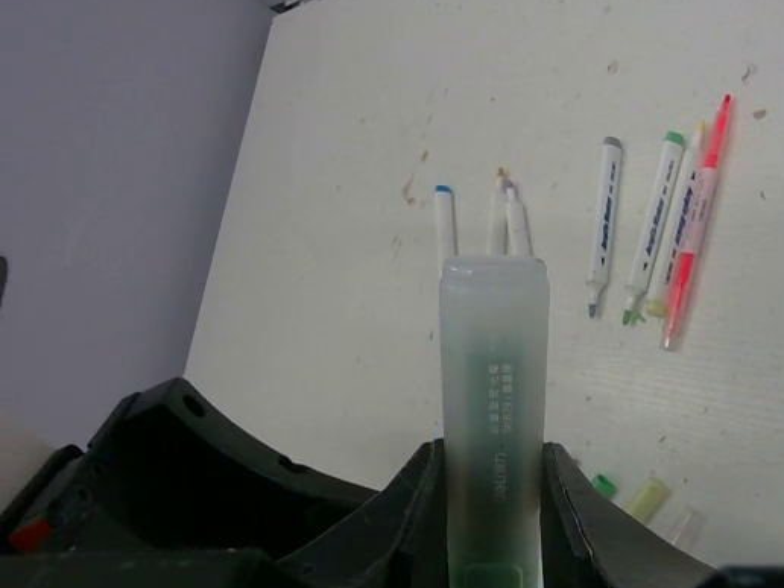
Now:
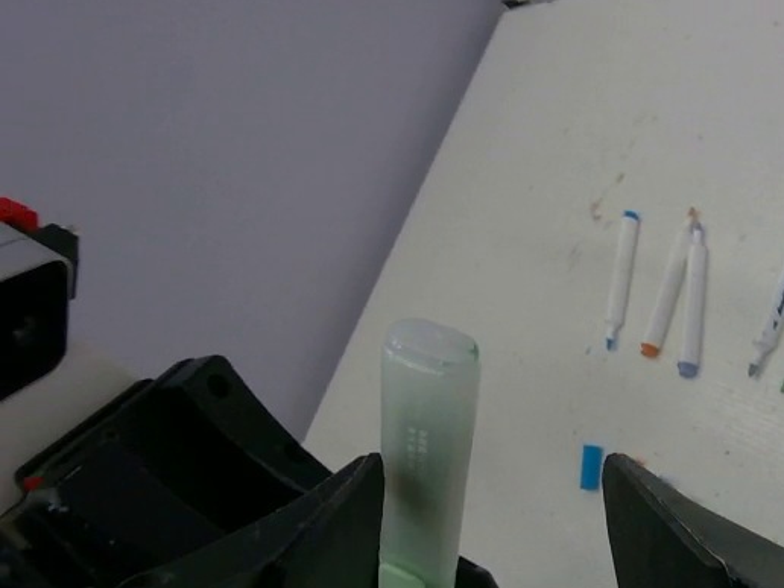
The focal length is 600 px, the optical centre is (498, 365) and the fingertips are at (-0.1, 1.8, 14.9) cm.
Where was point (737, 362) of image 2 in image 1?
[576, 307]
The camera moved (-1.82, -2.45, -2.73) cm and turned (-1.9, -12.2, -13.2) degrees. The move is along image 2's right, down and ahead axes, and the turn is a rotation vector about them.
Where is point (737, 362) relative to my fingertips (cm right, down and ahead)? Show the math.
In image 1: (576, 307)
Lens distortion: small
With the camera's turn undone = (576, 307) rotated by (1.9, 12.2, 13.2) degrees = (726, 319)
Disparity in y = 319 - 362 = -43 px
Pixels from centre = 319 - 365 = -46 px
Depth = (focal length * move down - pixels from centre * move ahead) / disparity = (600 * (-2.45) - (-46) * (-2.73)) / (-43) = (-1470 - 125.58) / (-43) = -1595.58 / (-43) = 37.1 cm
Right of the camera = (x - centre x) * depth / focal length = (737 - 498) * 37.1 / 600 = 14.8 cm
Down from the camera = (y - centre y) * depth / focal length = (362 - 365) * 37.1 / 600 = -0.2 cm
Offset = (right, down, depth) - fingertips = (14.8, -0.2, 37.1) - (-0.1, 1.8, 14.9) = (14.9, -2.0, 22.2) cm
Would the fingertips close on that exact spot? no
